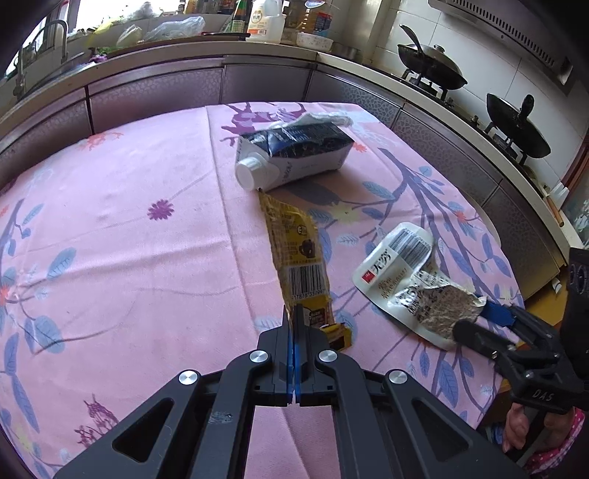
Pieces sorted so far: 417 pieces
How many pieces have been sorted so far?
417 pieces
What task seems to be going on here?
Picking up used packaging
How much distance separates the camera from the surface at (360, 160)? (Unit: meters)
~0.297 meters
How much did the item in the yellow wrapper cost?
I can't tell its price from the photo.
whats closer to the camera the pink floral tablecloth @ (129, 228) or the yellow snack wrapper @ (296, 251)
the yellow snack wrapper
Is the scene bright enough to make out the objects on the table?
Yes, it's well lit
